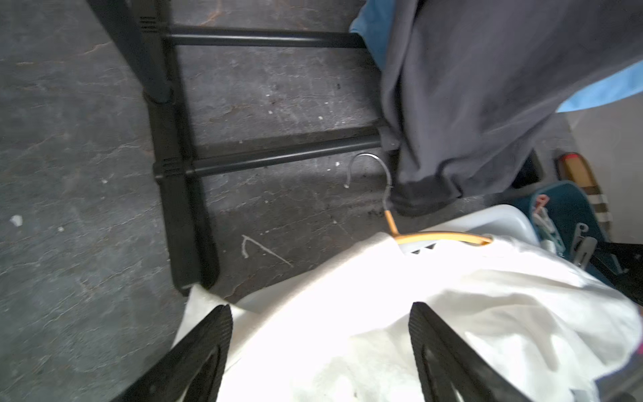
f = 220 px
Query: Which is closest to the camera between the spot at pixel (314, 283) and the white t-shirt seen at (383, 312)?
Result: The spot at pixel (314, 283)
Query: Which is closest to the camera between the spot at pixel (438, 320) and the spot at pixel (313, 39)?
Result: The spot at pixel (438, 320)
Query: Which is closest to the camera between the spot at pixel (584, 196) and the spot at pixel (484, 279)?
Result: The spot at pixel (484, 279)
